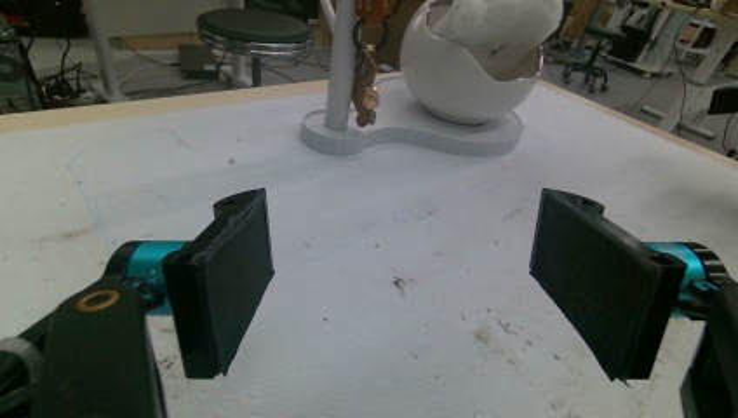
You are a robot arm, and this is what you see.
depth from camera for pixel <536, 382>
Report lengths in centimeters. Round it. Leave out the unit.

18

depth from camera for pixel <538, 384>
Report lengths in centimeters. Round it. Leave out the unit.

18

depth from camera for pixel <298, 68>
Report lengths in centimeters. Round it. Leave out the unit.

235

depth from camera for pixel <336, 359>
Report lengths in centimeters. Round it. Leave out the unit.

17

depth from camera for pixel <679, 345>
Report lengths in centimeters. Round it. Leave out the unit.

21

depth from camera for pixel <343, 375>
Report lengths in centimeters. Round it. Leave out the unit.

17

